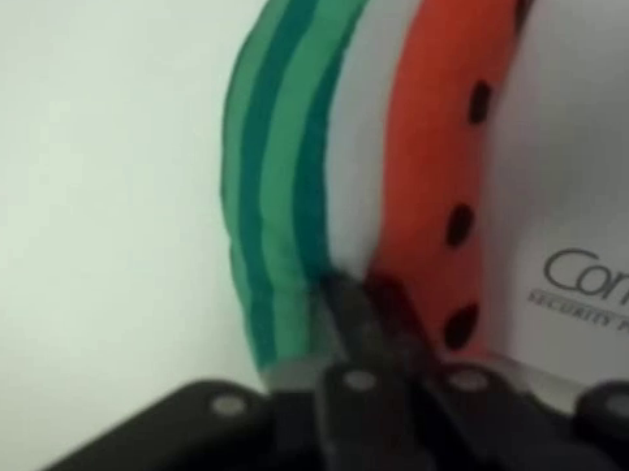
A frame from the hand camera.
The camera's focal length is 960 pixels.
The spot at pixel (31, 428) appears at a camera distance of 24.8 centimetres.
From the viewpoint of this photo, the spot at pixel (589, 12) is 19.2 centimetres away.
Of the spot at pixel (545, 413) and the spot at pixel (317, 260), the shallower in depth is the spot at pixel (545, 413).
The Euclidean distance from the spot at pixel (375, 406) to the spot at pixel (31, 428) measures 15.2 centimetres.
In the depth comparison of the spot at pixel (375, 406) and the spot at pixel (328, 299), the closer one is the spot at pixel (375, 406).
Seen from the camera, the spot at pixel (405, 161) lies at a depth of 17.1 centimetres.
